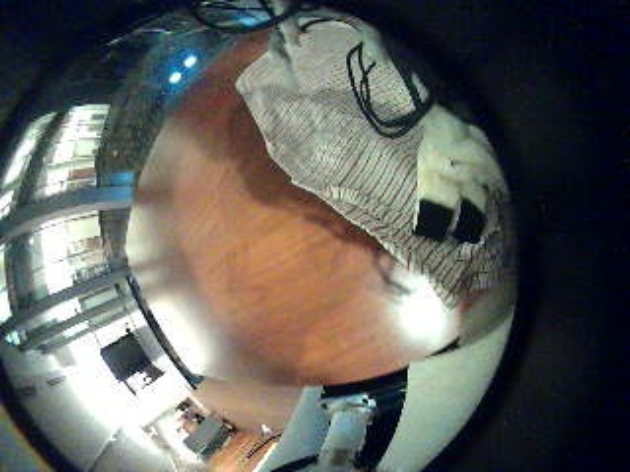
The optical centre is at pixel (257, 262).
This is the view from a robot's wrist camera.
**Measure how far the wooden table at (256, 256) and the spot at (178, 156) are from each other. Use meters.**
0.237

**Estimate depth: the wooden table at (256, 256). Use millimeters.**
184

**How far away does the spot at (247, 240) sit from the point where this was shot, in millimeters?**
185

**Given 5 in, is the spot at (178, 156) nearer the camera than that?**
No.

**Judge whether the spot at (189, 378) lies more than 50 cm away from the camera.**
Yes.

